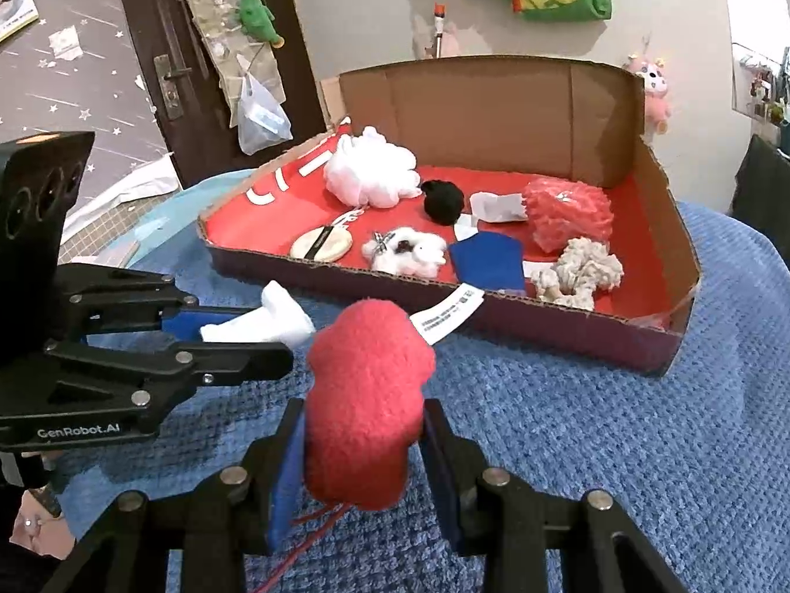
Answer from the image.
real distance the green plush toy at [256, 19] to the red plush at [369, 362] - 147.5 centimeters.
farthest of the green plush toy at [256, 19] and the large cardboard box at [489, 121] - The green plush toy.
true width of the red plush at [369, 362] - 3.6 centimeters.
